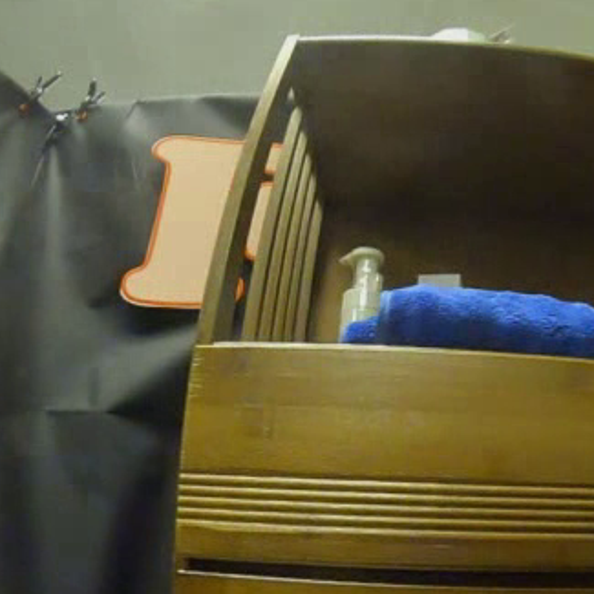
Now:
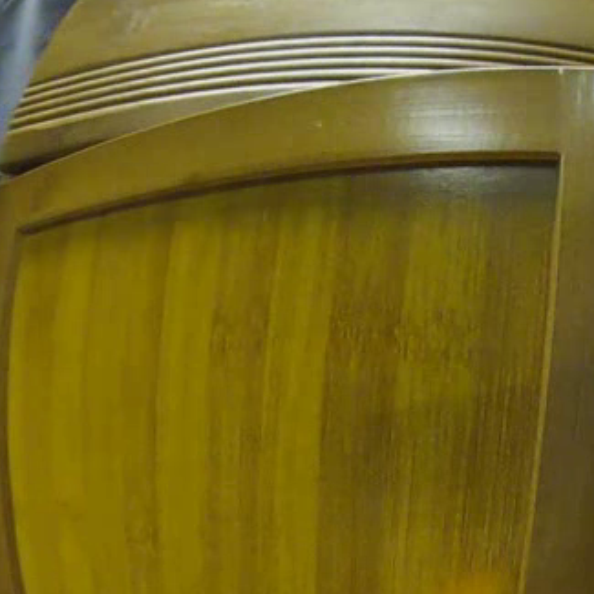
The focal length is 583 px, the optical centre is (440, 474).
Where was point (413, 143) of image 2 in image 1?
out of view
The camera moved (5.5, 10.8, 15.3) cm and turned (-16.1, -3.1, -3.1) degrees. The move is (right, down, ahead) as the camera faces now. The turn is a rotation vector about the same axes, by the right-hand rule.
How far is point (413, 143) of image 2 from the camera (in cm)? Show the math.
Same point in image 1: out of view, so can't triangulate
Estimated depth ≈ 13.0 cm
